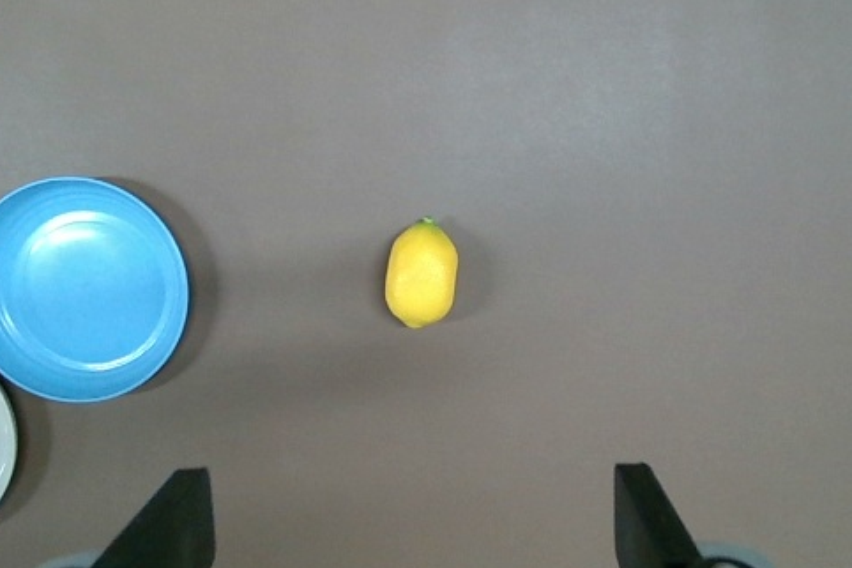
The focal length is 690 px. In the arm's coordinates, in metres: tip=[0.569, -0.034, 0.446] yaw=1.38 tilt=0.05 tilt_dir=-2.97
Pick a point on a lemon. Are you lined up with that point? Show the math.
Lemon: at (423, 257)
Where the gripper would land: (450, 265)
Offset right in the image: about -0.022 m
Offset up in the image: about 0.007 m
Image right, in the arm's axes = (cos(yaw), sin(yaw)) = (cos(1.38), sin(1.38)) = (0.190, 0.982)
Image up, in the arm's axes = (-sin(yaw), cos(yaw)) = (-0.982, 0.190)
Move = offset right * image right + offset up * image up = -0.022 * (0.190, 0.982) + 0.007 * (-0.982, 0.190) = (-0.011, -0.020) m
Target = tip + move = (0.569, -0.034) + (-0.011, -0.020) = (0.558, -0.054) m
Length of the move = sqrt((-0.011)^2 + (-0.020)^2) = 0.023 m
Lined up (within 0.02 m)? 0.023 >= 0.02, so no
